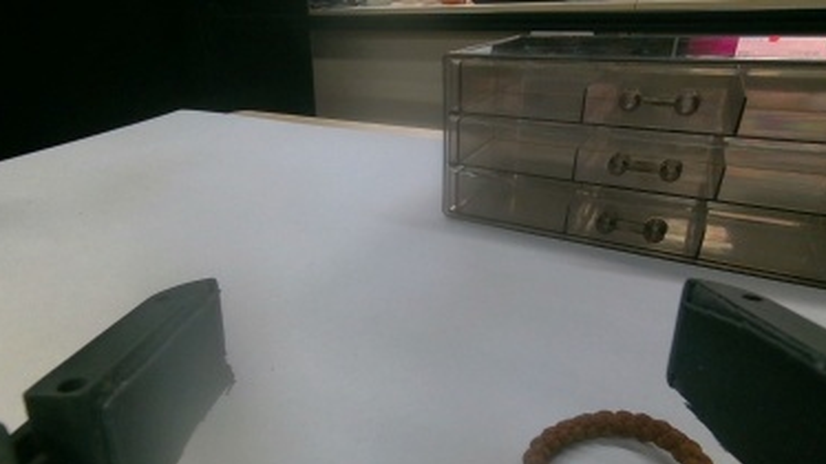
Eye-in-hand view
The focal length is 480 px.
Hey, can you tell me if the drawer box at x=643, y=222 is narrower than 0.75 inches? Answer in JSON. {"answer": false}
The bottom drawer at x=813, y=248 is fixed in place; which horizontal direction should the drawer box at x=643, y=222 be shifted to reach it? Answer in JSON. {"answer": "right"}
Should the bottom drawer at x=813, y=248 go down or up in the frame in order to reach the small dumbbell-shaped drawer handle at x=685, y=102? Answer in JSON. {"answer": "up"}
Which way does the small dumbbell-shaped drawer handle need to move, left or right, to be horizontally centred in the photo? Answer in JSON. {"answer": "left"}
In the image, to move the drawer box at x=643, y=222 to the small dumbbell-shaped drawer handle, is the direction down or up? Answer in JSON. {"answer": "up"}
